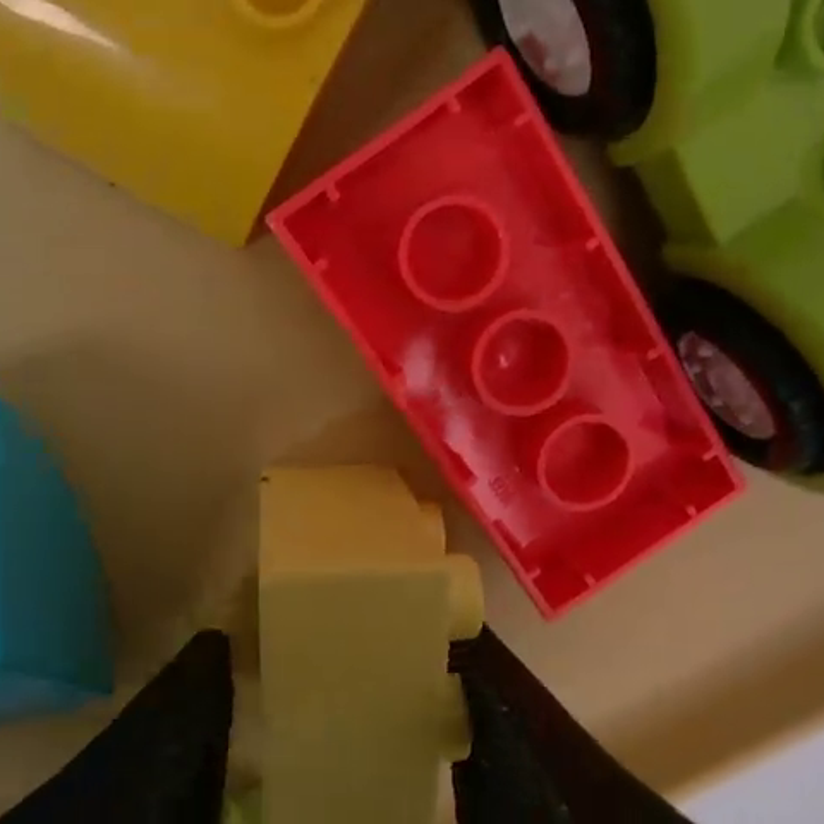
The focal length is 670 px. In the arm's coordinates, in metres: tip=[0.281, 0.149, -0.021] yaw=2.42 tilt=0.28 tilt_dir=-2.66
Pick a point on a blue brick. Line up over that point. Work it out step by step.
Blue brick: at (42, 582)
Where the gripper would land: (342, 661)
Gap right in the image ≈ -0.036 m
Gap up in the image ≈ 0.019 m
Image right, in the arm's axes = (cos(yaw), sin(yaw)) = (cos(2.42), sin(2.42)) = (-0.751, 0.661)
Image up, in the arm's axes = (-sin(yaw), cos(yaw)) = (-0.661, -0.751)
Move = gap right * image right + gap up * image up = -0.036 * (-0.751, 0.661) + 0.019 * (-0.661, -0.751) = (0.014, -0.038) m
Goal = tip + move = (0.281, 0.149) + (0.014, -0.038) = (0.295, 0.111) m
Length of the move = sqrt(0.014^2 + (-0.038)^2) = 0.040 m
Already lined up (within 0.02 m)? 0.040 >= 0.02, so no
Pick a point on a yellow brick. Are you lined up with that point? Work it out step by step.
Yellow brick: at (356, 646)
Where the gripper would land: (342, 661)
Gap right in the image ≈ 0.000 m
Gap up in the image ≈ 0.016 m
Image right, in the arm's axes = (cos(yaw), sin(yaw)) = (cos(2.42), sin(2.42)) = (-0.751, 0.661)
Image up, in the arm's axes = (-sin(yaw), cos(yaw)) = (-0.661, -0.751)
Move = gap right * image right + gap up * image up = 0.000 * (-0.751, 0.661) + 0.016 * (-0.661, -0.751) = (-0.011, -0.012) m
Goal = tip + move = (0.281, 0.149) + (-0.011, -0.012) = (0.270, 0.137) m
Length of the move = sqrt((-0.011)^2 + (-0.012)^2) = 0.016 m
Lined up (within 0.02 m)? 0.016 < 0.02, so yes
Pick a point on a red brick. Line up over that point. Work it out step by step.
Red brick: at (599, 466)
Where the gripper would land: (342, 661)
Gap right in the image ≈ 0.034 m
Gap up in the image ≈ 0.029 m
Image right, in the arm's axes = (cos(yaw), sin(yaw)) = (cos(2.42), sin(2.42)) = (-0.751, 0.661)
Image up, in the arm's axes = (-sin(yaw), cos(yaw)) = (-0.661, -0.751)
Move = gap right * image right + gap up * image up = 0.034 * (-0.751, 0.661) + 0.029 * (-0.661, -0.751) = (-0.045, 0.001) m
Goal = tip + move = (0.281, 0.149) + (-0.045, 0.001) = (0.236, 0.150) m
Length of the move = sqrt((-0.045)^2 + 0.001^2) = 0.045 m
Already lined up (within 0.02 m)? 0.045 >= 0.02, so no
